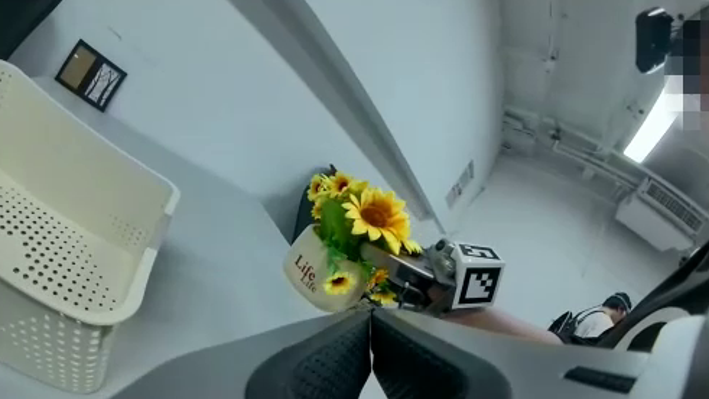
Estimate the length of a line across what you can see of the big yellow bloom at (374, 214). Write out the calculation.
Actual span ≈ 8.1 cm
Endpoints: (349, 201), (408, 231)
Span in pixels = √((408 - 349)² + (231 - 201)²) = 66 px
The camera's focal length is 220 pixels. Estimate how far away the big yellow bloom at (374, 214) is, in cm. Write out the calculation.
Distance from the camera = focal length · actual span / span in pixels = 220 · 8.1 / 66 = 27.0 cm
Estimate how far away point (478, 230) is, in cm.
262.0
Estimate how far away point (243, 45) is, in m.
0.615
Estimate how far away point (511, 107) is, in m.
2.085
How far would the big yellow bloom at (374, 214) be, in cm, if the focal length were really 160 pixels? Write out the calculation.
Distance from the camera = focal length · actual span / span in pixels = 160 · 8.1 / 66 = 19.6 cm
